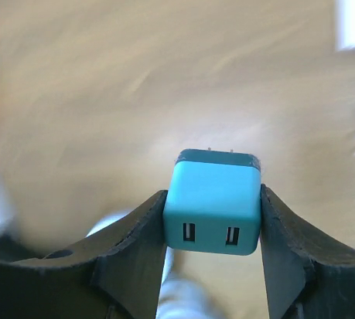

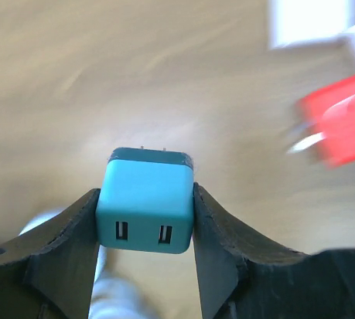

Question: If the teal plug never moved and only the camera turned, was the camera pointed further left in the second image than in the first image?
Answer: No

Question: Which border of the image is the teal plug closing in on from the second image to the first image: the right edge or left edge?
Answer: Right edge

